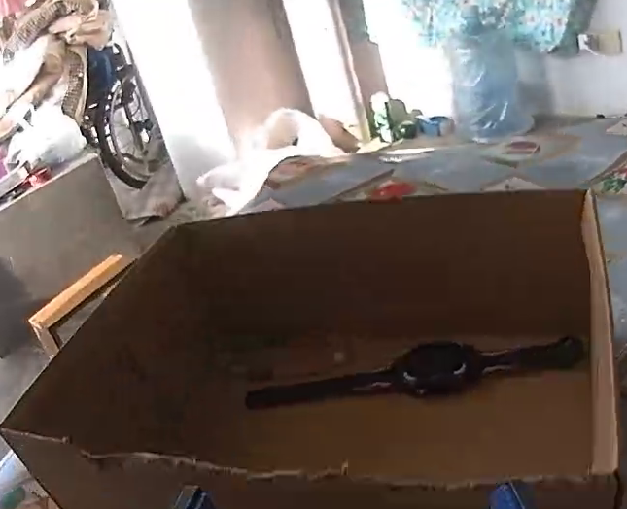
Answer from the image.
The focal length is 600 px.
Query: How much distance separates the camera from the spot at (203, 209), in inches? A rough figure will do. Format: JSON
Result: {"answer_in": 74}
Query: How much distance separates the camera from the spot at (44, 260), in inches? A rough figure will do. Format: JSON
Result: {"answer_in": 57}
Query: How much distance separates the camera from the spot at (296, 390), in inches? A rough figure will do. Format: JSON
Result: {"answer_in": 15}
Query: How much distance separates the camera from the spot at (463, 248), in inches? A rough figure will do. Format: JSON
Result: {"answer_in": 14}
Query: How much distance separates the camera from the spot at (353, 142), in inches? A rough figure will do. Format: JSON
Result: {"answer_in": 78}
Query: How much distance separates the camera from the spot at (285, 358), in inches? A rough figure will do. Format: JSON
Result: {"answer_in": 16}
